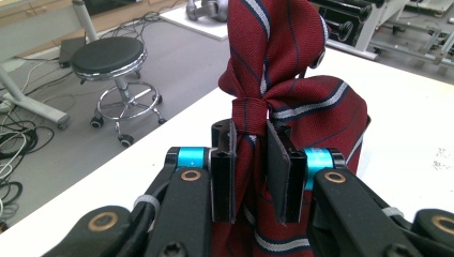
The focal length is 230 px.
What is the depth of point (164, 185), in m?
0.07
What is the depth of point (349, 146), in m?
0.12
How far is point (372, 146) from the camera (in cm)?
32.8
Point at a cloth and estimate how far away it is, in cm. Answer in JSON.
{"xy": [277, 29], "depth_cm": 9.6}
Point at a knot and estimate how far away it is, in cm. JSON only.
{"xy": [250, 109], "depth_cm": 9.6}
